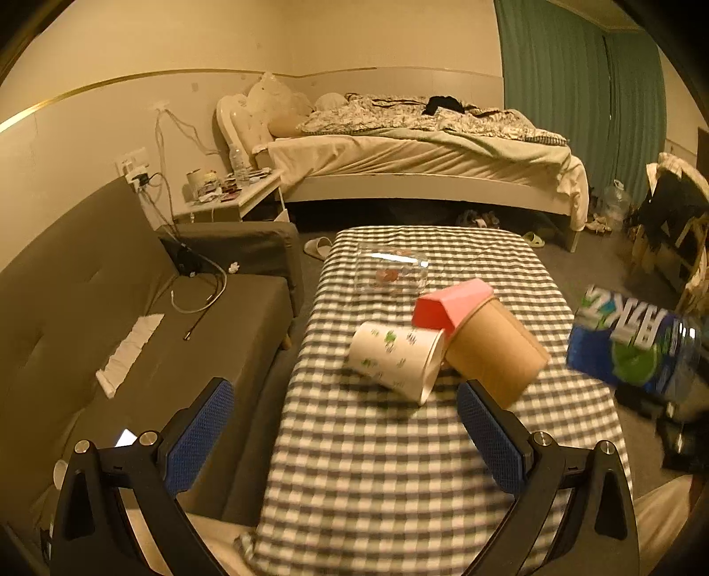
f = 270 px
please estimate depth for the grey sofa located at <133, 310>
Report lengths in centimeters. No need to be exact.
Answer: It's roughly 70 cm from the lens.
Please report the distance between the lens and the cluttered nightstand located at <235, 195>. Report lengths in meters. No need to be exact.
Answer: Roughly 0.99 m from the viewpoint.
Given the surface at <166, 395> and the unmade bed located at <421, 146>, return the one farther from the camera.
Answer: Looks like the unmade bed located at <421, 146>.
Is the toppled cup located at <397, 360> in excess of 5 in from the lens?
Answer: Yes
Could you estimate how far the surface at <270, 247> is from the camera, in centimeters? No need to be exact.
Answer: Approximately 80 cm.
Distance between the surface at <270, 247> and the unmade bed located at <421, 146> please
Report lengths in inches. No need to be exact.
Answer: Estimated: 37 in.
